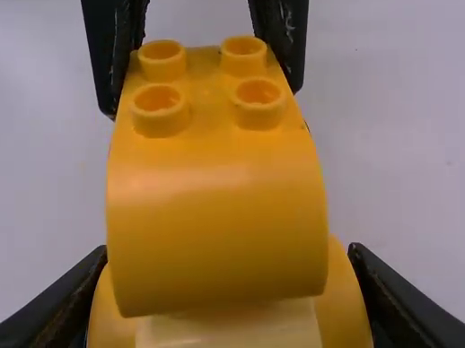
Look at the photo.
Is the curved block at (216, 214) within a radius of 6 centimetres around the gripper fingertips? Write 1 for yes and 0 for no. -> 1
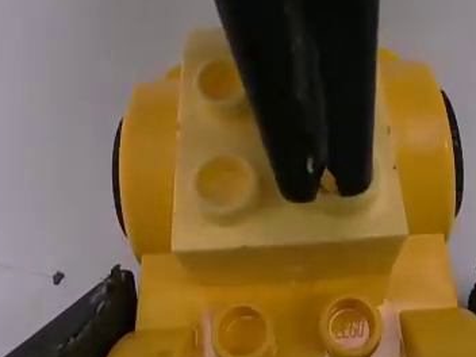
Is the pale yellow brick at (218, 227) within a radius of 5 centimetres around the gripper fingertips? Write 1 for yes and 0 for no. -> 1
